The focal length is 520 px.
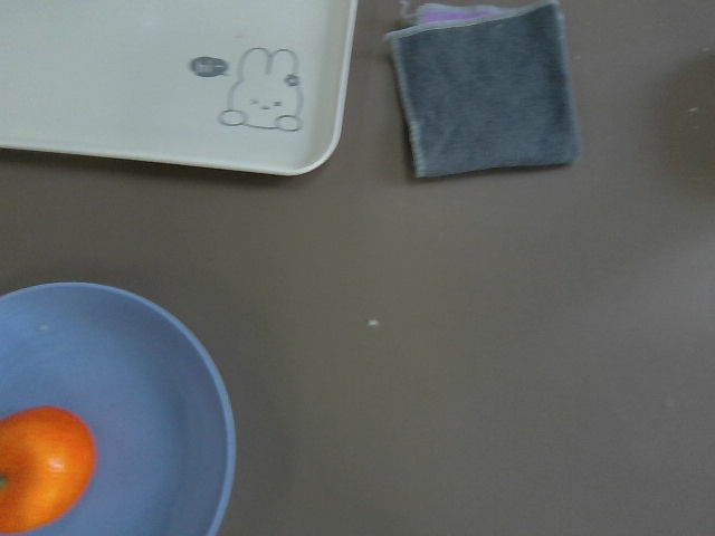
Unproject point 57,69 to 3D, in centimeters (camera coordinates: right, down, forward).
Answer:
(-22.6, -14.7, 38.6)

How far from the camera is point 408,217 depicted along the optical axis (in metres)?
0.379

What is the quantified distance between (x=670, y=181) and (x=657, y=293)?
85 mm

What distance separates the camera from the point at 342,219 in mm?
378

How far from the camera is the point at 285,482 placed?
13.90 inches

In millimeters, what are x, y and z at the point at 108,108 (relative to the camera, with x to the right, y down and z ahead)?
(-185, -117, 382)

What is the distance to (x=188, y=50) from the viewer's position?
0.390 meters

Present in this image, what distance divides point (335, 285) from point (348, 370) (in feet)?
0.200

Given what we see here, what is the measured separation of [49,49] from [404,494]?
1.366 feet

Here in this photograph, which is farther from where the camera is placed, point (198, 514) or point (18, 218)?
point (18, 218)

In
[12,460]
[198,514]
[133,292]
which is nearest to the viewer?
[12,460]

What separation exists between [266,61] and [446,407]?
286 mm

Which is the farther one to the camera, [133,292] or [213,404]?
[133,292]

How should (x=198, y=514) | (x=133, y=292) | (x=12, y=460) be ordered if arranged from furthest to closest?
(x=133, y=292) > (x=198, y=514) > (x=12, y=460)

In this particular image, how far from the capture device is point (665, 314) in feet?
1.225

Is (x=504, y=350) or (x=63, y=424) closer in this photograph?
(x=63, y=424)

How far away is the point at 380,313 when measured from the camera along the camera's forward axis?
37.0 centimetres

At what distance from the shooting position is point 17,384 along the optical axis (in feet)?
1.158

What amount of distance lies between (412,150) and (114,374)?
26.5 centimetres

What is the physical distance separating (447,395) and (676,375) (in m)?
0.165

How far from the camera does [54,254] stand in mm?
370

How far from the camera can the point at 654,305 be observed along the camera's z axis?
1.227ft

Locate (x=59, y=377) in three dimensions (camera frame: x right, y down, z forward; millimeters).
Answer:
(-206, 77, 355)
